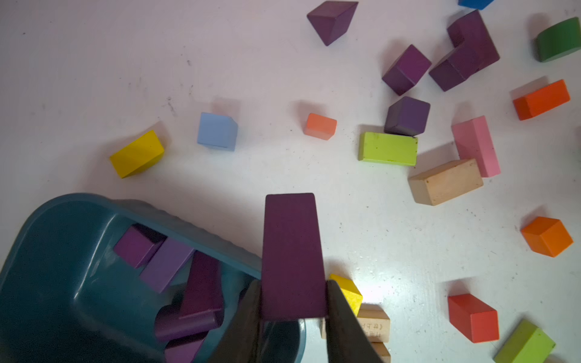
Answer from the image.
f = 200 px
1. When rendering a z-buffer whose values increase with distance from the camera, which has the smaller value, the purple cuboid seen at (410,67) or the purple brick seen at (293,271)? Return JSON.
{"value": "the purple brick"}
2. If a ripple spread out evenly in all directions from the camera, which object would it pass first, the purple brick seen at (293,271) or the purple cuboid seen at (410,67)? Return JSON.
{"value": "the purple brick"}
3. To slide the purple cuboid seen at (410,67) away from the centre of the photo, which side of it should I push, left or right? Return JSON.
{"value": "left"}
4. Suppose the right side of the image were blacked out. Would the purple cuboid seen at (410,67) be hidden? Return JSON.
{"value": "yes"}
